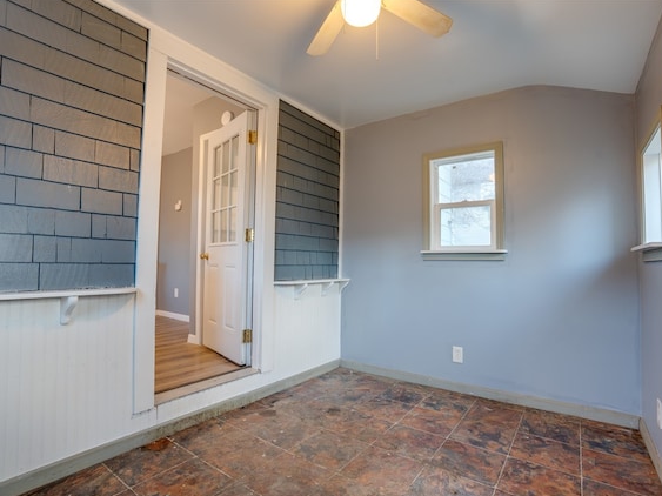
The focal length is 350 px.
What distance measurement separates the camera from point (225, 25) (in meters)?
1.99

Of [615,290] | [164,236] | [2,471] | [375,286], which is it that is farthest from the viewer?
[164,236]

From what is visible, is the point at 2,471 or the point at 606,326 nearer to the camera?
the point at 2,471

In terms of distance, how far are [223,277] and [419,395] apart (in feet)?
6.33

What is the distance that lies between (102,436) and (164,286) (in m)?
3.94

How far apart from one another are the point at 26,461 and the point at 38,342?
1.68ft

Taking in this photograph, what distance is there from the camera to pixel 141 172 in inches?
76.9

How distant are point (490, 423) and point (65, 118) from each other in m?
2.94

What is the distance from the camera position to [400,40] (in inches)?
81.0

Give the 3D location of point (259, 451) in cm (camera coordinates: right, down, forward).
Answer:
(-39, 110, 190)

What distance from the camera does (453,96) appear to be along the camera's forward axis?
2767 mm

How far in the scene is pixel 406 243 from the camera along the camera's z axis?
309 centimetres

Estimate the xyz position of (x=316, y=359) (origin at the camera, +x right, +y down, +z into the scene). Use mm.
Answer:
(-124, 1013, 3177)

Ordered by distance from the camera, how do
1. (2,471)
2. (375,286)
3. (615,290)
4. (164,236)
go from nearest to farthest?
(2,471) → (615,290) → (375,286) → (164,236)

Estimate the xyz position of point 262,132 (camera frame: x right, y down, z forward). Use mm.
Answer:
(-528, -904, 2728)

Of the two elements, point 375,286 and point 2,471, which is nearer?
point 2,471

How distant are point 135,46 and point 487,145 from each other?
2.43 metres

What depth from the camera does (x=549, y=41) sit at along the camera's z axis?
197 centimetres

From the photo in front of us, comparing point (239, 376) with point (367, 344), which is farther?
point (367, 344)

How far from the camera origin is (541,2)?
1.67 meters

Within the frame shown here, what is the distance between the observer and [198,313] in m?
3.64

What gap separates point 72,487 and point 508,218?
2996 millimetres

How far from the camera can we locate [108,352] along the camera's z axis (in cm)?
183
